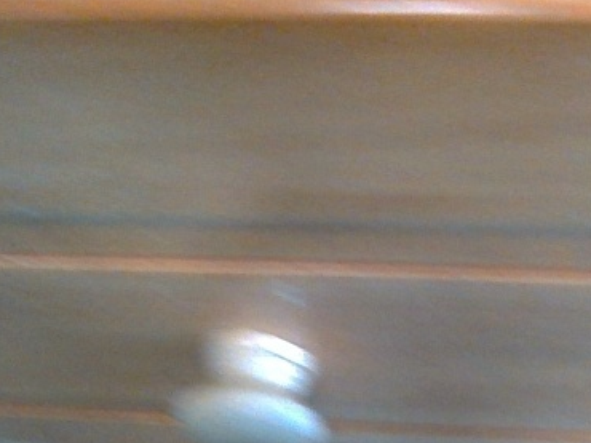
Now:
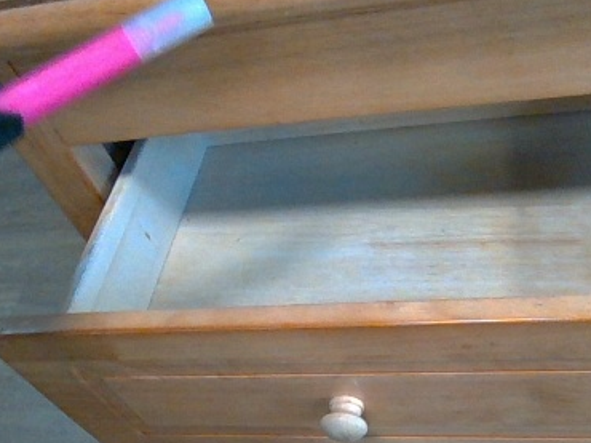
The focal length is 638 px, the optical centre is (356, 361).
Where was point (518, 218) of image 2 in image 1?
out of view
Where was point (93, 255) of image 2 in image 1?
out of view
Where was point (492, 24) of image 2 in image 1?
out of view
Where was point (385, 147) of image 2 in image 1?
out of view
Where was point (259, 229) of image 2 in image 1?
out of view
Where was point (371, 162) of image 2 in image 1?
out of view
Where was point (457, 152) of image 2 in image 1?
out of view
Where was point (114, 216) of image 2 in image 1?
out of view
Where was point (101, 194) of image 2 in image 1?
out of view
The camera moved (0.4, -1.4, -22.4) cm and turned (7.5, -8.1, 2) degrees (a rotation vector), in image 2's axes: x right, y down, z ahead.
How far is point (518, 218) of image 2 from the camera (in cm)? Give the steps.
Match in image 1: out of view, so can't triangulate
Depth by eye ≈ 43.5 cm
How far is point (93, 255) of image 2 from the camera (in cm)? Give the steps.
Match in image 1: out of view, so can't triangulate
Depth by eye ≈ 39.8 cm
